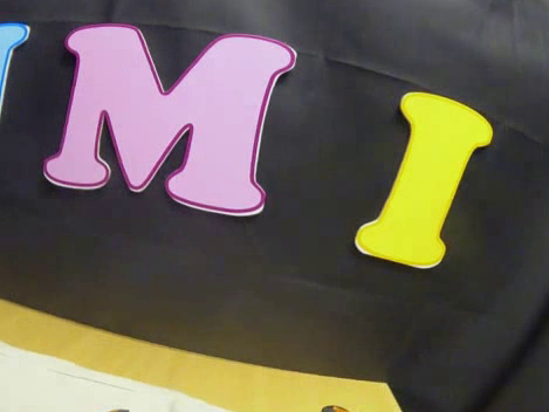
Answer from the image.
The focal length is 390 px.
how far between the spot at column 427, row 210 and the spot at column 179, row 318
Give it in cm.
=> 49.9 cm
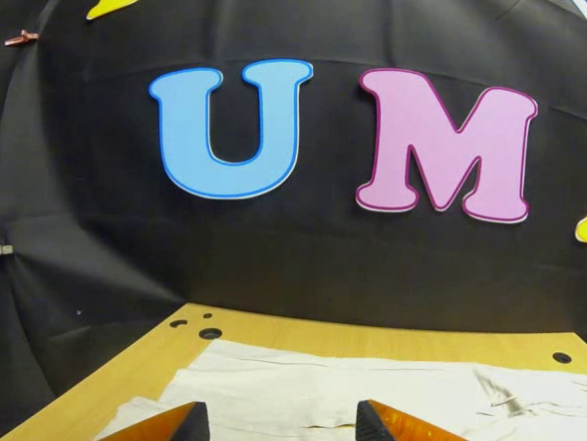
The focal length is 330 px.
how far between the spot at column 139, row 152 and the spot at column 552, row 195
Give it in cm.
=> 86.8 cm
